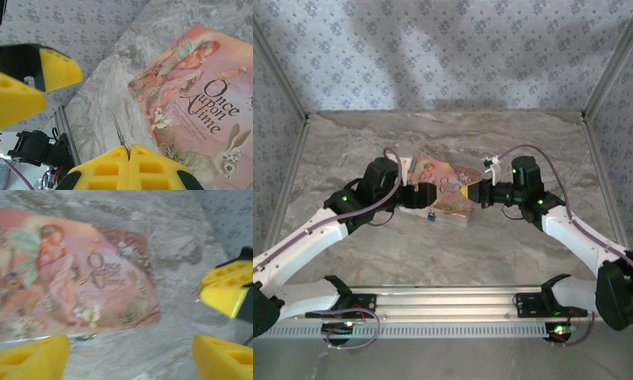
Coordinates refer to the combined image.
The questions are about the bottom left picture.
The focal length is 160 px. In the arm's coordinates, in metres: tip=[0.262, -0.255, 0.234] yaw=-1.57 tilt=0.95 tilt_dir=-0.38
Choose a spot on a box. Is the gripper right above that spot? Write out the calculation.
Box: pixel (79, 268)
Spot straight below the gripper: (74, 348)
Offset right in the image: about -0.021 m (measured in the arm's xy plane; from this camera angle, the point appears right of the landing spot)
Offset up in the image: about 0.109 m
Image right, in the arm's axes = (cos(yaw), sin(yaw)) = (cos(-1.57), sin(-1.57)) = (0.001, -1.000)
Image up, in the arm's axes = (-sin(yaw), cos(yaw)) = (1.000, 0.001)
Move = offset right * image right + offset up * image up = -0.021 * (0.001, -1.000) + 0.109 * (1.000, 0.001) = (0.109, 0.021) m
Goal = tip + move = (0.262, -0.255) + (0.109, 0.021) = (0.371, -0.234) m
Distance to move = sqrt(0.109^2 + 0.021^2) = 0.111 m
Lined up (within 0.02 m)? 0.111 >= 0.02, so no
